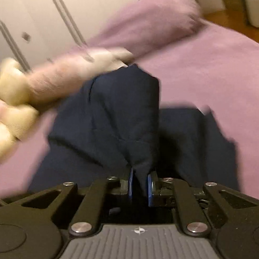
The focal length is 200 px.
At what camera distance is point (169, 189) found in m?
0.099

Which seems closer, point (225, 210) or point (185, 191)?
point (225, 210)

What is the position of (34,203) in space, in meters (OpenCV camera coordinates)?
(-0.040, 0.031, 0.072)

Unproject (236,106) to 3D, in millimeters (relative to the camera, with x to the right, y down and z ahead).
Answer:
(192, -41, 314)

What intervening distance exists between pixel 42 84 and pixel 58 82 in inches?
3.12

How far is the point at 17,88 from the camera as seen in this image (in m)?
0.706

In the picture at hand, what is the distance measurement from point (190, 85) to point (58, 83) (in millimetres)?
522

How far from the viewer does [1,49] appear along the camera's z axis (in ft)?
6.585

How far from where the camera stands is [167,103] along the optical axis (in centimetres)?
43.0

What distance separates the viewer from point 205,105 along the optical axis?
0.359m

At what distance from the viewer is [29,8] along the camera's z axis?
1.730 meters

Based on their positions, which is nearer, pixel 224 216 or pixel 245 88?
pixel 224 216

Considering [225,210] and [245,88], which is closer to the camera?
[225,210]

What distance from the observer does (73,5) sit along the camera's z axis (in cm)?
175.8

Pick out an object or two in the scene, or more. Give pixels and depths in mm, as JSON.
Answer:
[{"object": "plush toy", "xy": [4, 113], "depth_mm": 782}, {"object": "pillow", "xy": [152, 21], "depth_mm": 696}]

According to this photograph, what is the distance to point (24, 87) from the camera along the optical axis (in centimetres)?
71.6

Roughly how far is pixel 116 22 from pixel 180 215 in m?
0.874

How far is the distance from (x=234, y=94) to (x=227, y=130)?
10.1cm
